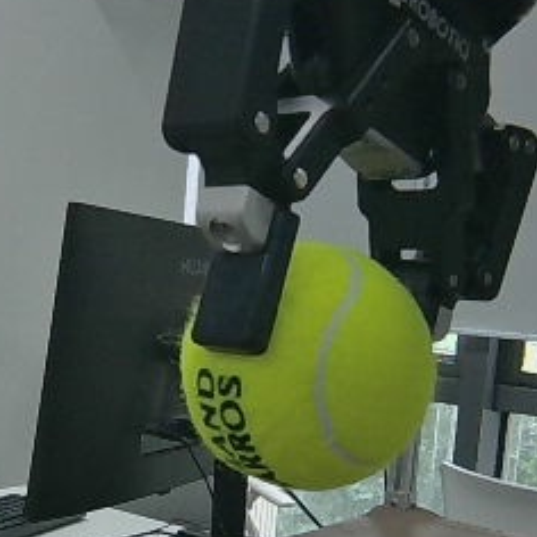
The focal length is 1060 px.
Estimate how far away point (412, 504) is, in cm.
140.6
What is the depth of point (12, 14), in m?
2.434
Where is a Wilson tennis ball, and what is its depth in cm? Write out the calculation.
Pixel: (310, 412)
Edge pixels: (209, 449), (415, 303)
Span in the image = √((415 - 209)² + (449 - 303)²) = 252 px
Physical span ≈ 6.5 cm
Distance from the camera = focal length × physical span / span in the image = 1060 × 6.5 / 252 = 27.3 cm
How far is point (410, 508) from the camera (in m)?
1.396
